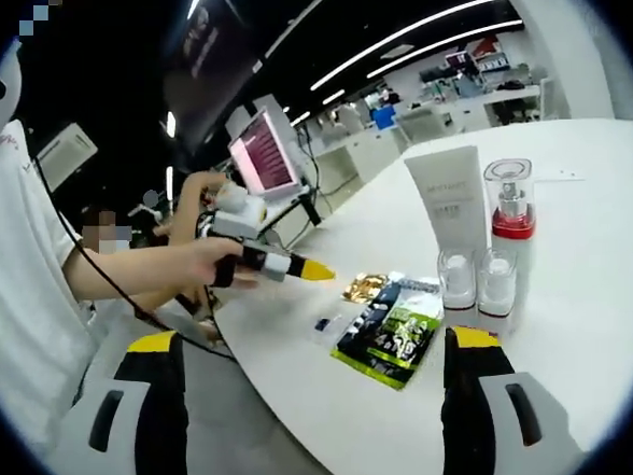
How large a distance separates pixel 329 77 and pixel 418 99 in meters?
2.242

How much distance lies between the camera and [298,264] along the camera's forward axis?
32.1 cm

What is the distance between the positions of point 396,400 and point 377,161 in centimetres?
282.8

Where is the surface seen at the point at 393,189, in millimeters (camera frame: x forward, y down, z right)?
(677, -151, 242)

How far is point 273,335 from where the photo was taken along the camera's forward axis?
36.3 centimetres

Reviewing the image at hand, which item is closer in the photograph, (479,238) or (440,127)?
(479,238)

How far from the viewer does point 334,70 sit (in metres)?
4.265

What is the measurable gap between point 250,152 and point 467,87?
3427mm

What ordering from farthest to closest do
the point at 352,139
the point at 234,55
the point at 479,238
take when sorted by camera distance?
the point at 352,139 → the point at 234,55 → the point at 479,238

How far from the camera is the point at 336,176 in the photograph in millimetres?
3761

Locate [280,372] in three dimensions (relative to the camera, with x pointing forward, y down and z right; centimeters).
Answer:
(28.1, 19.1, -5.0)

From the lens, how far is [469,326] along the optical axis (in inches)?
5.85

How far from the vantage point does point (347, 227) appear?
60.4 centimetres

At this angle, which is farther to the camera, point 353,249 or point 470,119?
point 470,119

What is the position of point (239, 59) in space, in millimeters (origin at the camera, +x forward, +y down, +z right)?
(366, -388, -167)

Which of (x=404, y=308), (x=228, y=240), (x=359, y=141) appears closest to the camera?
(x=404, y=308)

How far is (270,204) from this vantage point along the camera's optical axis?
647 mm

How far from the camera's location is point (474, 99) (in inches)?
74.31

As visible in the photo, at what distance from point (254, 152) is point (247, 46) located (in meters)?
0.356

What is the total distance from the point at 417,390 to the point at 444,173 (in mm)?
201

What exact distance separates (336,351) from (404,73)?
6286mm

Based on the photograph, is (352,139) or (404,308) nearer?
(404,308)

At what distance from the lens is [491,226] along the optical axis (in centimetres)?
14.0
